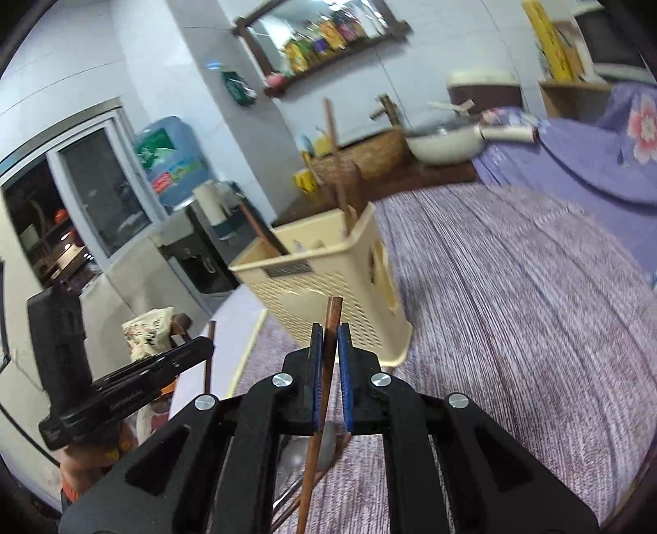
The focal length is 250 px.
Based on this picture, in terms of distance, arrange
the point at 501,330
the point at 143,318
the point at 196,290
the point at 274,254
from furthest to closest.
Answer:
1. the point at 196,290
2. the point at 143,318
3. the point at 274,254
4. the point at 501,330

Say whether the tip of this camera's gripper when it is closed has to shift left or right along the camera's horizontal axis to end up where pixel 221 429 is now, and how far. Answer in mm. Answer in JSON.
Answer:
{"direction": "left", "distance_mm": 32}

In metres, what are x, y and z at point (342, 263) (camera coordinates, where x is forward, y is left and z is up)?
(0.180, -0.010, 0.001)

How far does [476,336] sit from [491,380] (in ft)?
0.185

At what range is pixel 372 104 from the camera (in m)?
0.983

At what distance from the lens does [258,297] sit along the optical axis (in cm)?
25.6

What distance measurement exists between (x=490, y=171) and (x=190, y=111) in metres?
1.203

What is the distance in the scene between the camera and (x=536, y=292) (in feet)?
0.706

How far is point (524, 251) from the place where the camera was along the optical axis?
0.272 meters

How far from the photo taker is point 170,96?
832 mm

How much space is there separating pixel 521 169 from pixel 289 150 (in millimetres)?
1046

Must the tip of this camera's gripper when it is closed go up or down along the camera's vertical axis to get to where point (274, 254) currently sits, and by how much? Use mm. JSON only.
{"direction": "up", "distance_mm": 48}

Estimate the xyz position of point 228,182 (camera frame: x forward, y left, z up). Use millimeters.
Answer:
(1044, 455, 376)

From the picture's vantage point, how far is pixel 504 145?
20.42 inches

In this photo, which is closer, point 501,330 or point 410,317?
point 501,330

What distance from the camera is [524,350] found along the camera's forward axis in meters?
0.177

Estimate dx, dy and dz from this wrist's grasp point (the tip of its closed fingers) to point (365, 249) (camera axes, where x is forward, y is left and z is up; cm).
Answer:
(5.8, -2.7, 4.8)

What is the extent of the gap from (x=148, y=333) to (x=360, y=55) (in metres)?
1.333

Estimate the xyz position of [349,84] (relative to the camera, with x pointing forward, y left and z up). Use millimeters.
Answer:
(954, -97, 835)

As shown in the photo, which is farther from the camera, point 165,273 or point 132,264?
point 165,273

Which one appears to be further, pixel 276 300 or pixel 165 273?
pixel 165 273

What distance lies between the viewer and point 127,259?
2.900 feet

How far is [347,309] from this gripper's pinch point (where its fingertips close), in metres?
0.087

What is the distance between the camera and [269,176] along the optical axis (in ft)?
3.465

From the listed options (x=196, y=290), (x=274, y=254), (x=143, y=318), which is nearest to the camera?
(x=274, y=254)

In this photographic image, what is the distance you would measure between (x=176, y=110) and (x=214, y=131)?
0.288 meters

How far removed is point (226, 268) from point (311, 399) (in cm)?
102.4
